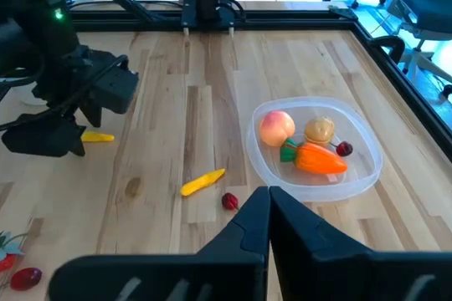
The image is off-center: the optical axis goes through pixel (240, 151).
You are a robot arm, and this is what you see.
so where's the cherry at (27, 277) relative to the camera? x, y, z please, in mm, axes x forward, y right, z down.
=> 269, -217, 124
